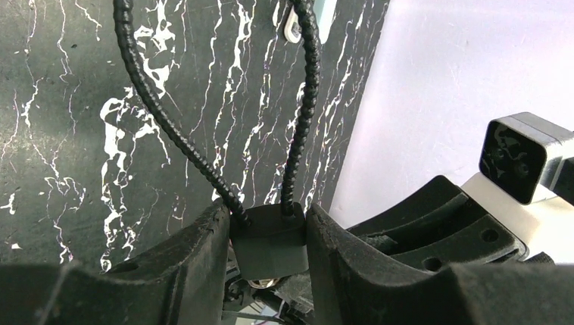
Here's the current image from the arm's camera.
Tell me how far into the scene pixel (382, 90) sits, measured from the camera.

70.8 cm

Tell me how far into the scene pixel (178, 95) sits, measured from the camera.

31.1 cm

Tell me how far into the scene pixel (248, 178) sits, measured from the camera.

44.8 cm

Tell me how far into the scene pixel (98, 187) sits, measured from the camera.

27.1 cm

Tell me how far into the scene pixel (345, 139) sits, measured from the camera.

69.1 cm

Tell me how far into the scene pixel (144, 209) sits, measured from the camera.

31.8 cm

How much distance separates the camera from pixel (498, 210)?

19.1 cm

